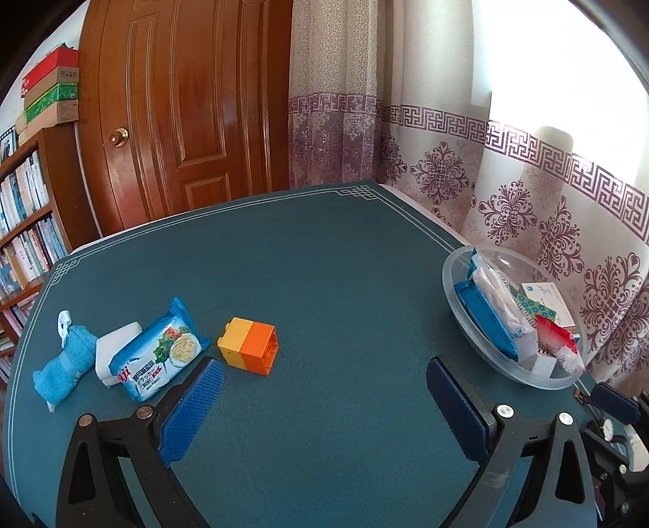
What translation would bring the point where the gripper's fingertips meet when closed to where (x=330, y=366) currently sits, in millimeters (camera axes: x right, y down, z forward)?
(3, 34, 75)

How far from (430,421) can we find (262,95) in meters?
0.996

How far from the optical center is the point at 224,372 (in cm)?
19.4

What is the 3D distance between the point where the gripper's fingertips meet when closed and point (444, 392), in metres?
0.065

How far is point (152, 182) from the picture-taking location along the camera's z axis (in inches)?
27.34

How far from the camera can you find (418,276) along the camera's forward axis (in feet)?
0.980

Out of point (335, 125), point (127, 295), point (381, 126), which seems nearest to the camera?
point (127, 295)

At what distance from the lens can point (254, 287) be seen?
274 mm

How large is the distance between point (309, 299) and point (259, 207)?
0.243m

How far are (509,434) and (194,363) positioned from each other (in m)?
0.230

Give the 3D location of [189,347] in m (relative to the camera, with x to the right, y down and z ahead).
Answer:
(-0.118, 0.053, 0.188)

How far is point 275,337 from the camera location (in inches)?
8.04

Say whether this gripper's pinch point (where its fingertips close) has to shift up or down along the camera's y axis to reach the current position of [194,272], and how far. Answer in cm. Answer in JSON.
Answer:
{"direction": "up", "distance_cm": 5.2}

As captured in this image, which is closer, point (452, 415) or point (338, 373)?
point (452, 415)

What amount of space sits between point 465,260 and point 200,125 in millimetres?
897

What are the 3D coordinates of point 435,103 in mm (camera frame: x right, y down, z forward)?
(212, -358, 361)

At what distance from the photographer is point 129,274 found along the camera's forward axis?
28.0 cm

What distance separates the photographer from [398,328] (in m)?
0.238

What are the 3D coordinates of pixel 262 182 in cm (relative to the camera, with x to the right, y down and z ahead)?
(-25.3, -40.3, 89.9)

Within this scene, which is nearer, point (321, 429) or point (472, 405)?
point (472, 405)

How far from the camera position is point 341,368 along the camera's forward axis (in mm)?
205

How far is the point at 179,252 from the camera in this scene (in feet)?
1.047

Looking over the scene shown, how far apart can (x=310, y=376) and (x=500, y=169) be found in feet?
1.230

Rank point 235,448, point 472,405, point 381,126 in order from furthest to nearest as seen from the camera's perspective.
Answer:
1. point 381,126
2. point 235,448
3. point 472,405

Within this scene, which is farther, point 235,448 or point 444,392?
point 235,448

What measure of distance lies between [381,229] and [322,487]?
346 millimetres

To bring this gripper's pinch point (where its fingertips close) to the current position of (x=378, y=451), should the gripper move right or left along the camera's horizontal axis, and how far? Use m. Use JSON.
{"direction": "right", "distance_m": 0.038}
